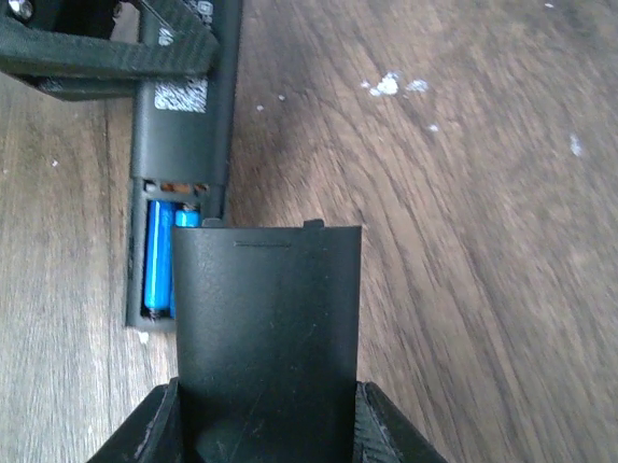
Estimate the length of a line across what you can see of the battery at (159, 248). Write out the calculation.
Real span: about 4.6 cm
Opposite edges: (156, 317), (162, 201)
Span in pixels = sqrt((162 - 156)^2 + (317 - 201)^2) = 116 px
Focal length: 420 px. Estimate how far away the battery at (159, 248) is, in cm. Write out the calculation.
Depth = focal length * real span / span in pixels = 420 * 4.6 / 116 = 16.7 cm
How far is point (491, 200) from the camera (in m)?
0.177
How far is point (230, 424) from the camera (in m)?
0.086
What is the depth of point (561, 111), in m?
0.186
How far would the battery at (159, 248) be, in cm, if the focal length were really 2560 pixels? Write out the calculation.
Depth = focal length * real span / span in pixels = 2560 * 4.6 / 116 = 101.5 cm
